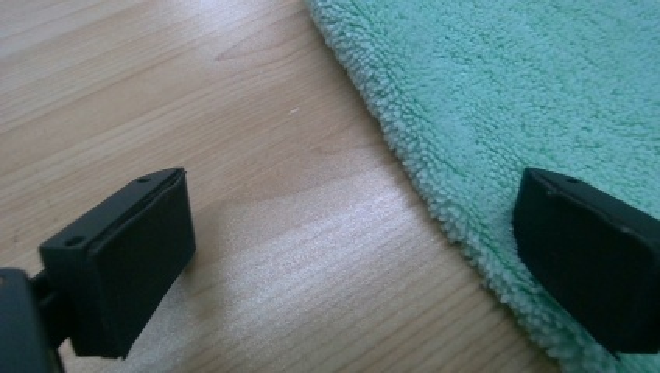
What's the camera depth reading for the spot at pixel (643, 154)?
Answer:
Around 100mm
What's the camera depth reading for the spot at pixel (629, 115)?
Answer:
Around 106mm
What's the camera depth reading for the spot at pixel (270, 333)?
Answer:
Around 88mm
